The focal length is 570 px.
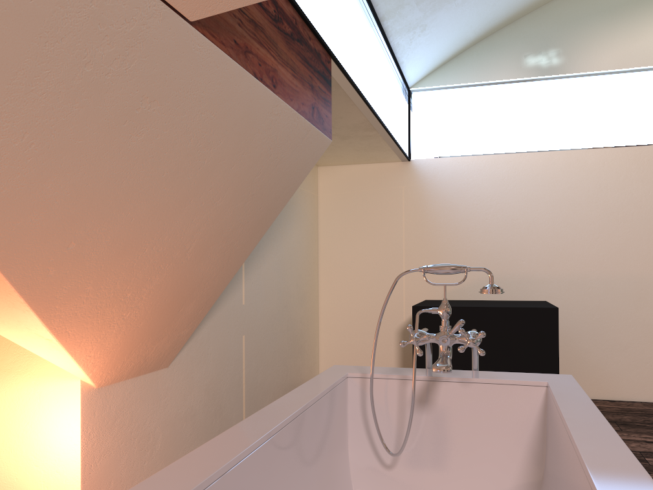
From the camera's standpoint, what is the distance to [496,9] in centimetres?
434

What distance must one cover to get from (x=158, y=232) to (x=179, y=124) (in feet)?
1.32

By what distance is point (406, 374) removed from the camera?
1869 millimetres

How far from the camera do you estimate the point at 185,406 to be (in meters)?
2.79

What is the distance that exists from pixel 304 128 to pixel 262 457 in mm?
1326

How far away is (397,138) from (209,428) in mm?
2619

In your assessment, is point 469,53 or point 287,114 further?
point 469,53

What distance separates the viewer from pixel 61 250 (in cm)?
145

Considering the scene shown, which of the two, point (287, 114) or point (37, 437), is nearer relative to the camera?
point (287, 114)

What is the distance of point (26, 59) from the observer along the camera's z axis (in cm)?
104

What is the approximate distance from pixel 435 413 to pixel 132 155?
1.18 metres

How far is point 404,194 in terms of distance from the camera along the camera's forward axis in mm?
4817

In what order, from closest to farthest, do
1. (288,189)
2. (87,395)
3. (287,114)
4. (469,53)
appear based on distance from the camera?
(287,114)
(87,395)
(288,189)
(469,53)

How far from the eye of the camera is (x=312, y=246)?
4822mm

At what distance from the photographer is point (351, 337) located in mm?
4884

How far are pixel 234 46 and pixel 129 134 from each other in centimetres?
39

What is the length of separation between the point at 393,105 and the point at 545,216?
1.47m

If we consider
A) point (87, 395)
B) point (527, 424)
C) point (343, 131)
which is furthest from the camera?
point (343, 131)

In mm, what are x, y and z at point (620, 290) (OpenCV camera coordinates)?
(2226, 343, 4324)

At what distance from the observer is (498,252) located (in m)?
4.58

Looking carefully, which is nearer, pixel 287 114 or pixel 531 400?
pixel 531 400

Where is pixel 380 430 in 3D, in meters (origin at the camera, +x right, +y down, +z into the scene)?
(0.18, 0.60, 1.84)

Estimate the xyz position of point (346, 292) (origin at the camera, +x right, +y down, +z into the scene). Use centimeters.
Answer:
(17, 41, 491)
